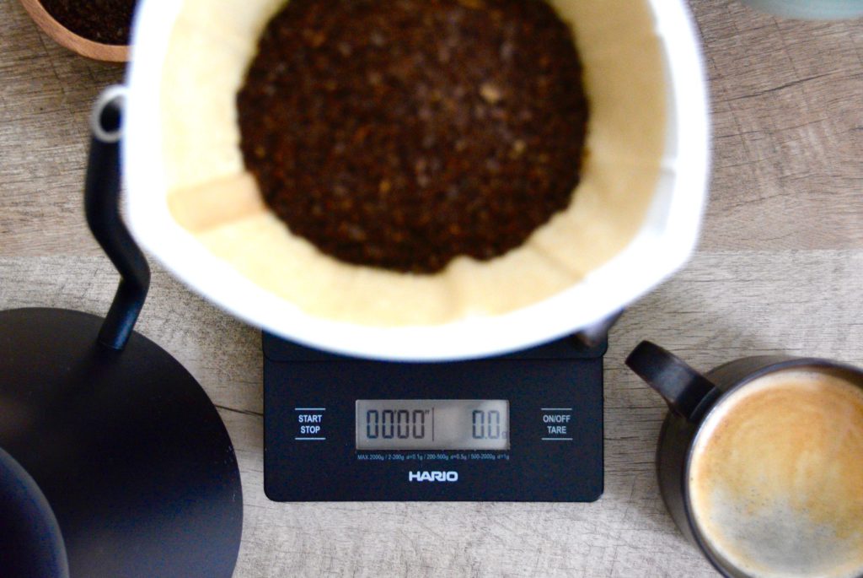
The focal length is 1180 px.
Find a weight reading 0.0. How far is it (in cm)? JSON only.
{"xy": [432, 424], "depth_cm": 42.1}
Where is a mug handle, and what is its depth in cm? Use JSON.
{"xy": [673, 380], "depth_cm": 38.6}
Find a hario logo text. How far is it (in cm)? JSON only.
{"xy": [432, 476], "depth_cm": 42.1}
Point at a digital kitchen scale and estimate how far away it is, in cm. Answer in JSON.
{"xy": [434, 426], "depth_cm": 42.1}
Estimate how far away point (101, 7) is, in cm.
41.4
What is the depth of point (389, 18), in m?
0.317
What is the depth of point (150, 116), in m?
0.301
